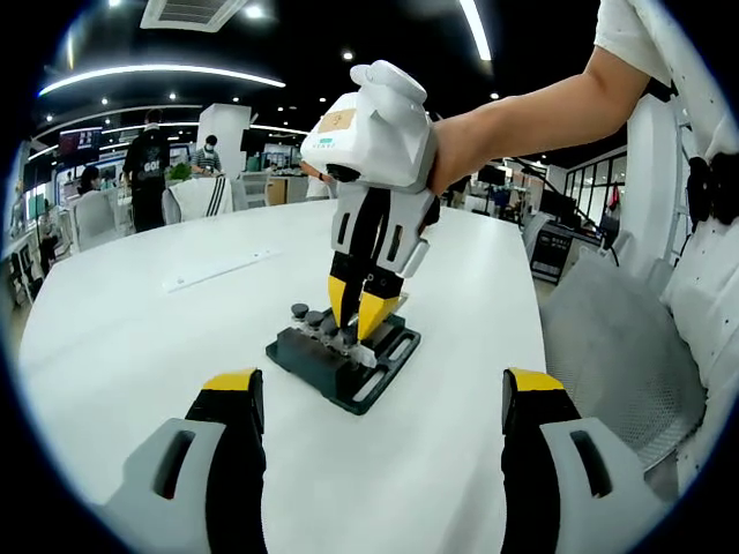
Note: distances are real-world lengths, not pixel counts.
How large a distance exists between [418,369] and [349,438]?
0.391 feet

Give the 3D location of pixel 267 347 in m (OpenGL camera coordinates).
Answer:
(-0.128, -0.092, -0.253)

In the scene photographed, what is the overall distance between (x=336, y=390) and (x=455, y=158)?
22.1 cm

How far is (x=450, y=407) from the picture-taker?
0.698 feet

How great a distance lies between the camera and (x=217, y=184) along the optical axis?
915 millimetres

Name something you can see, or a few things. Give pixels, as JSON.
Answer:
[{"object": "grey mesh chair", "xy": [624, 359]}]

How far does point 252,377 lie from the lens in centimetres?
9.0

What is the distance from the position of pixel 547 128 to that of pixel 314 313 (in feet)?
0.925

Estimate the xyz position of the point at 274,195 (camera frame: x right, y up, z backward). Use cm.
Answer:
(-215.2, 152.3, -460.4)

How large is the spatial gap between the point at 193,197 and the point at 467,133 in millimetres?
1113

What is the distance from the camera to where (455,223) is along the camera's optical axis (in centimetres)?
117.7

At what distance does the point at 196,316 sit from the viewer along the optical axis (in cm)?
28.8

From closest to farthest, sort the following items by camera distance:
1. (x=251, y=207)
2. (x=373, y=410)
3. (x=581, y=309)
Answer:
(x=373, y=410) → (x=581, y=309) → (x=251, y=207)

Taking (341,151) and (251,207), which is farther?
(251,207)

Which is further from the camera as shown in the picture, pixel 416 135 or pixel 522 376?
pixel 416 135

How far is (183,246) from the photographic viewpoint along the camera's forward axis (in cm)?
53.5

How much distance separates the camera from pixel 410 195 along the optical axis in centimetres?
16.7

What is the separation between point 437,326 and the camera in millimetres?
353
